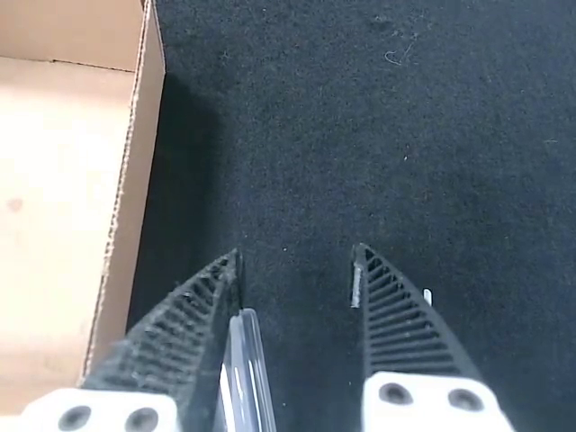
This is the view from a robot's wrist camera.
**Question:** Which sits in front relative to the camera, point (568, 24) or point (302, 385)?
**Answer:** Point (302, 385)

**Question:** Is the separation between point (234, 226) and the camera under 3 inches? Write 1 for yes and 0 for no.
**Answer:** 0

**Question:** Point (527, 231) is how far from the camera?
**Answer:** 7.9 inches

